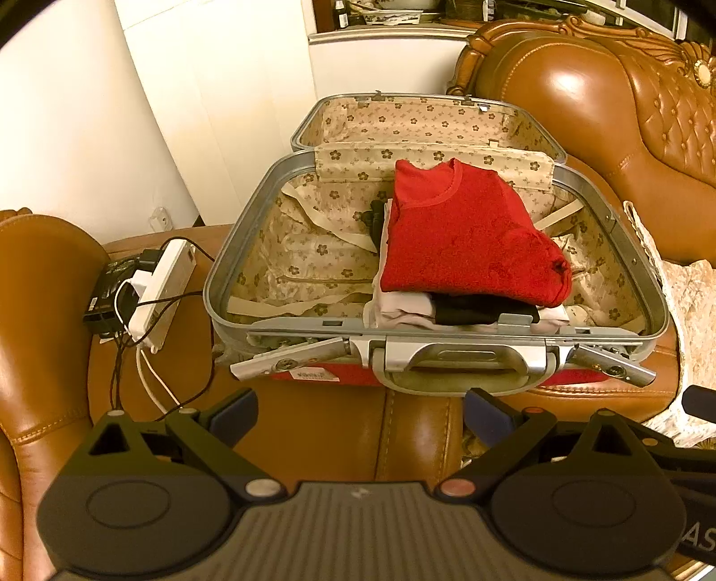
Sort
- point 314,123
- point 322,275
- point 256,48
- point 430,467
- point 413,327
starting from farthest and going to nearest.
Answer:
point 256,48 → point 314,123 → point 322,275 → point 430,467 → point 413,327

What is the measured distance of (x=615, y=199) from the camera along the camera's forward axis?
60.1 cm

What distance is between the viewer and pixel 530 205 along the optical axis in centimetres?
48.8

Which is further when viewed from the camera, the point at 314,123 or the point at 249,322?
the point at 314,123

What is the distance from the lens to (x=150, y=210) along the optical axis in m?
1.03

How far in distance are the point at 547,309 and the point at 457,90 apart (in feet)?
2.75

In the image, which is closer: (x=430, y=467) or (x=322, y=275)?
(x=430, y=467)

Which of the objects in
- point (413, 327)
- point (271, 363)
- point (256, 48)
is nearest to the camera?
point (271, 363)

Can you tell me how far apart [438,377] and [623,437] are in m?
0.21

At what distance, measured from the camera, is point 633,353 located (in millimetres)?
237

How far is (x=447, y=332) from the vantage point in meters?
0.25

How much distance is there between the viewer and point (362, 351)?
0.25 m

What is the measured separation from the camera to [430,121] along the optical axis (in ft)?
2.27

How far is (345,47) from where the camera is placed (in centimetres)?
88.0

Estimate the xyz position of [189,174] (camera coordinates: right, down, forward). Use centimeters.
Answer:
(-58.5, -48.0, 94.4)

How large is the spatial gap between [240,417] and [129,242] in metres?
0.74

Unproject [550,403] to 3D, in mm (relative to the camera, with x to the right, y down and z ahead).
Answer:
(255, 118, 391)

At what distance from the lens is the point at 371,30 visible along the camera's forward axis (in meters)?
0.82

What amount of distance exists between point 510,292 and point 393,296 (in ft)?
0.37

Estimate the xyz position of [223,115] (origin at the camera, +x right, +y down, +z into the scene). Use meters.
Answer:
(-0.446, -0.646, 0.856)

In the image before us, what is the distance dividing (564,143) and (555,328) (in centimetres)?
70.0

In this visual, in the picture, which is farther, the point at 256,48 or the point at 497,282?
the point at 256,48

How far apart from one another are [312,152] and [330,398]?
362 millimetres
